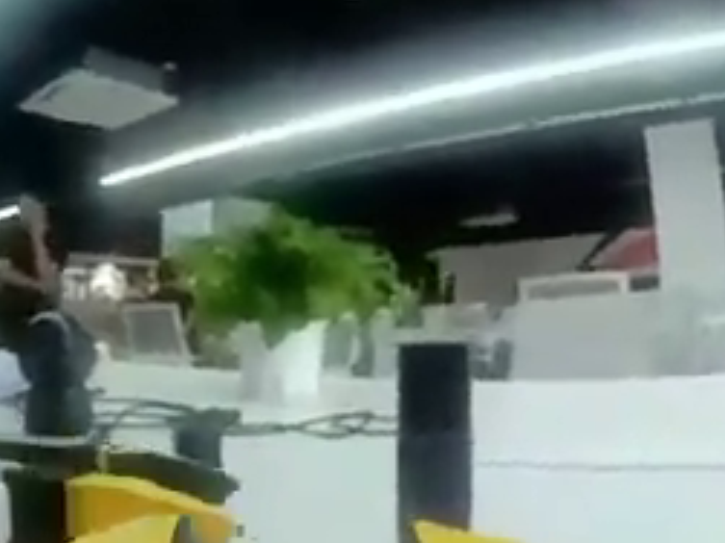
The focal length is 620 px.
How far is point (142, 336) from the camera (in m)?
3.443
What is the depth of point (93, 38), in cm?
345.1
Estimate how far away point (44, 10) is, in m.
3.089
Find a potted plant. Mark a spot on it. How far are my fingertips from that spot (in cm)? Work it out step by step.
Where the fingertips would meet: at (374, 485), depth ≈ 12.8 cm
Potted plant: at (278, 278), depth ≈ 93.6 cm
Forward = object depth - fingertip depth = 93.6 - 12.8 = 80.8 cm
Right of the fingertips ≈ -7.9 cm
Down from the fingertips ≈ 1.1 cm
Straight-line distance = √(forward² + right² + down²) = √(80.8² + (-7.9)² + 1.1²) = 81.2 cm
